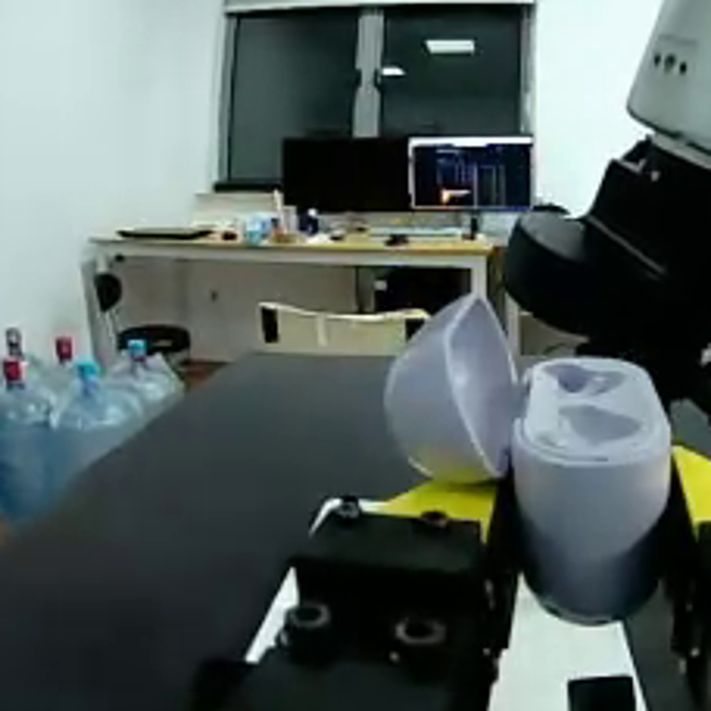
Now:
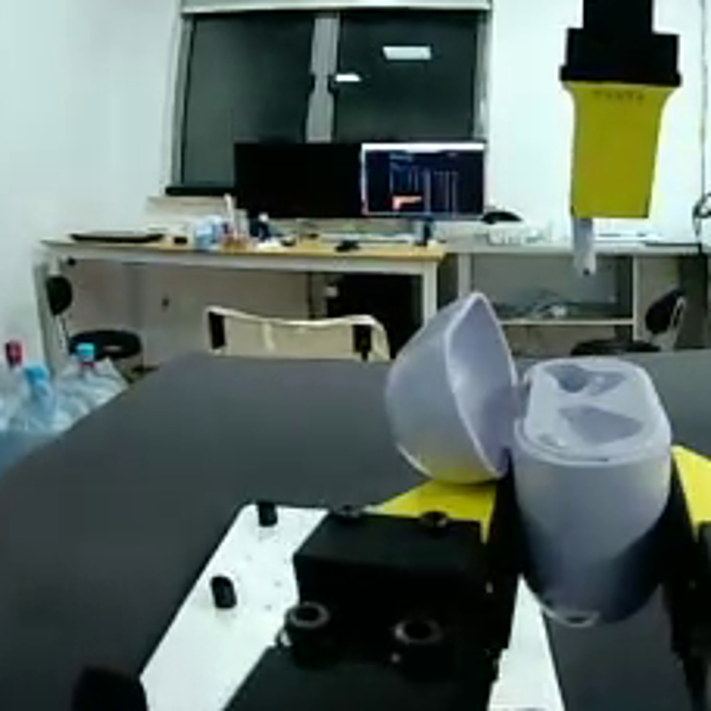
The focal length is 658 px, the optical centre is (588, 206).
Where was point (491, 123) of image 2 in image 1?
[537, 116]
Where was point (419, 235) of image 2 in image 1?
[467, 228]
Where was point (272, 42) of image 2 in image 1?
[317, 38]
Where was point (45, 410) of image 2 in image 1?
[97, 405]
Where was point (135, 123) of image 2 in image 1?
[181, 121]
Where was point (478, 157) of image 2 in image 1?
[525, 150]
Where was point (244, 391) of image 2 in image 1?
[301, 389]
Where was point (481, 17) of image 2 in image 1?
[525, 11]
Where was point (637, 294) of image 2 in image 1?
hidden
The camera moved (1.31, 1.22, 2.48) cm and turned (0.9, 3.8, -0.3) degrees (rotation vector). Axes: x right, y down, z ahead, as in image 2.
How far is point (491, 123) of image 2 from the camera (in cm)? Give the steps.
Same point in image 1: (537, 116)
Lens distortion: small
With the camera's turn undone = (537, 116) rotated by (-0.9, -3.8, 0.3) degrees = (493, 126)
Shift in y = 126 - 123 = 3 px, too small to triangulate
Depth ≈ 285.6 cm
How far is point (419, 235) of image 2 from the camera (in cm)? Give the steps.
Same point in image 1: (467, 228)
Lens distortion: small
With the camera's turn undone = (467, 228) rotated by (-0.9, -3.8, 0.3) degrees = (421, 238)
Shift in y = 238 - 235 = 3 px, too small to triangulate
Depth ≈ 255.7 cm
